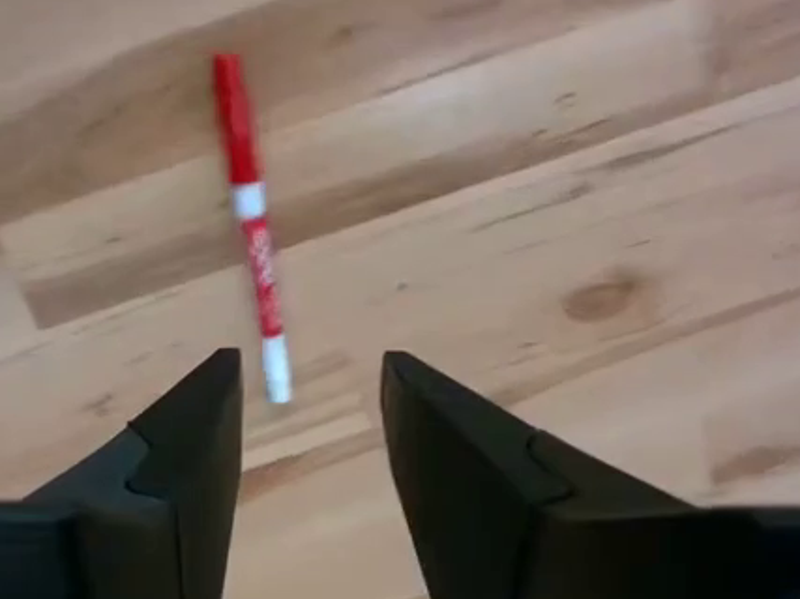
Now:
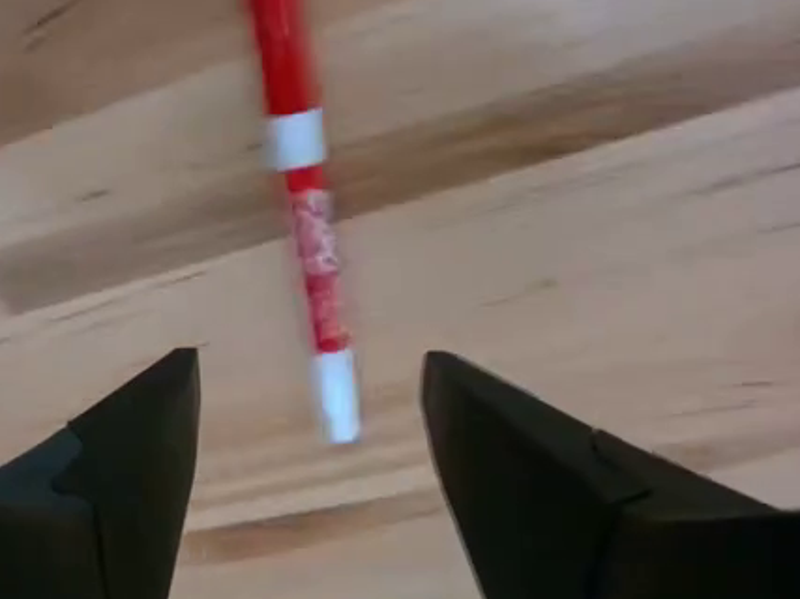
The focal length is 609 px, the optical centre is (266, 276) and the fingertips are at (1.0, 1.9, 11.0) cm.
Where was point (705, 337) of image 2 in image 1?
[497, 316]
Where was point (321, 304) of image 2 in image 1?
[265, 305]
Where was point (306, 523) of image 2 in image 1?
[252, 477]
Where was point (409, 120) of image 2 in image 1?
[316, 188]
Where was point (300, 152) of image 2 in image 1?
[251, 208]
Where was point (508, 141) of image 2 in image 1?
[375, 199]
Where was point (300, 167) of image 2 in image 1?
[251, 217]
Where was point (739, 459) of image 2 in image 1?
[526, 395]
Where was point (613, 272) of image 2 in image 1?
[442, 277]
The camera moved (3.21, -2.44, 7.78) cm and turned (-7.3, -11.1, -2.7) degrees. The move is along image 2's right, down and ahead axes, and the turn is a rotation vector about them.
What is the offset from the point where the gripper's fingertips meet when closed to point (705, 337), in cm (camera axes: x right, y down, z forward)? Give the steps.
Match in image 1: (497, 316)
Lens distortion: small
With the camera's turn undone = (497, 316) rotated by (7.3, 11.1, 2.7) degrees = (644, 253)
Parallax in y = 253 − 337 = -84 px
Pixels from centre = 253 − 276 = -23 px
Depth = (focal length × move down − pixels from centre × move ahead) / parallax = (609 × (-2.44) − (-23) × 7.78) / (-84) = (-1485.96 − (-178.94)) / (-84) = -1307.02 / (-84) = 15.6 cm
Right of the camera ≈ 11.4 cm
Down from the camera ≈ 1.6 cm
From the fingertips = (right, down, depth) − fingertips = (11.4, 1.6, 15.6) − (1.0, 1.9, 11.0) = (10.4, -0.3, 4.6) cm
Between the fingers? no
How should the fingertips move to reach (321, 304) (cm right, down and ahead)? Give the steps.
Match in image 1: (265, 305)
Lens distortion: small
With the camera's turn undone = (265, 305) rotated by (7.3, 11.1, 2.7) degrees = (385, 230)
Parallax in y = 230 − 304 = -74 px
Pixels from centre = 230 − 276 = -46 px
Depth = (focal length × move down − pixels from centre × move ahead) / parallax = (609 × (-2.44) − (-46) × 7.78) / (-74) = (-1485.96 − (-357.88)) / (-74) = -1128.08 / (-74) = 15.2 cm
Right of the camera = (x − centre x) × depth / focal length = (321 − 266) × 15.2 / 609 = 1.4 cm
Down from the camera = (y − centre y) × depth / focal length = (304 − 276) × 15.2 / 609 = 0.7 cm
From the fingertips = (right, down, depth) − fingertips = (1.4, 0.7, 15.2) − (1.0, 1.9, 11.0) = (0.4, -1.2, 4.2) cm
Between the fingers? no
